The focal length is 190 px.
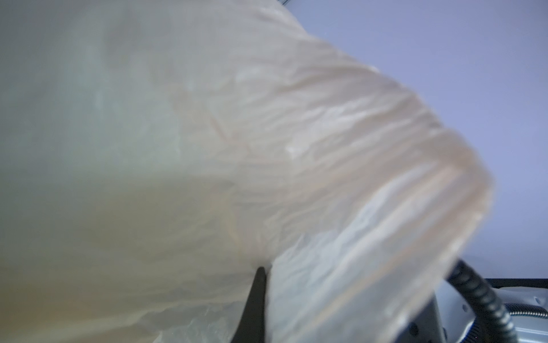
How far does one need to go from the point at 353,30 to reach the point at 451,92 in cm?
29.8

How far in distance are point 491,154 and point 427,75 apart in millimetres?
242

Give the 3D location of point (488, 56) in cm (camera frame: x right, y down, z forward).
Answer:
(50.2, -23.9, 44.0)

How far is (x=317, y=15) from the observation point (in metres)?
0.588

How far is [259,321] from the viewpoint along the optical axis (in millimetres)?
63

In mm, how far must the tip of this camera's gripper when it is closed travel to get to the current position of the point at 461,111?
657

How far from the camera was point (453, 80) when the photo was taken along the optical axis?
480 millimetres

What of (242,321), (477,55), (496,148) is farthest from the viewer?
(496,148)

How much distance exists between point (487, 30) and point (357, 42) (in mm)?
269

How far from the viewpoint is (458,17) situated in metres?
0.446

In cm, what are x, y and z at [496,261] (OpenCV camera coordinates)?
(65.3, 24.7, 55.2)

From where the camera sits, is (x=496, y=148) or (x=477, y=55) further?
(x=496, y=148)

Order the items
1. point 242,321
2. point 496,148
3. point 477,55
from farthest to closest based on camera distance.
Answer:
point 496,148, point 477,55, point 242,321

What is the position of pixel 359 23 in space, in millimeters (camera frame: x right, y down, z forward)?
(255, -384, 543)

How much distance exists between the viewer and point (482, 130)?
481 millimetres

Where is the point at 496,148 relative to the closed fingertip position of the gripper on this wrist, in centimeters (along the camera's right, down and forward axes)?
(56.5, -9.8, 38.4)

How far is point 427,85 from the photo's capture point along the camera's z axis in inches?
19.99

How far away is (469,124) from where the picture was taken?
48.9 cm

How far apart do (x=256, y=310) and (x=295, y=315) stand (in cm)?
3.6

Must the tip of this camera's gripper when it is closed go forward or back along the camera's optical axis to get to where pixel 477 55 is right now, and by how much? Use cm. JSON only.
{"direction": "forward", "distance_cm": 35.3}

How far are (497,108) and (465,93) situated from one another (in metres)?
0.071

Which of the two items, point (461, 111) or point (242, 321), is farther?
point (461, 111)

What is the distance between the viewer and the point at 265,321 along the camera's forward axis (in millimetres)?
66

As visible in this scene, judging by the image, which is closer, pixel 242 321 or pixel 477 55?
pixel 242 321

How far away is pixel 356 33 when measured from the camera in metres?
0.554

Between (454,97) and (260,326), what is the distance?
0.673 meters
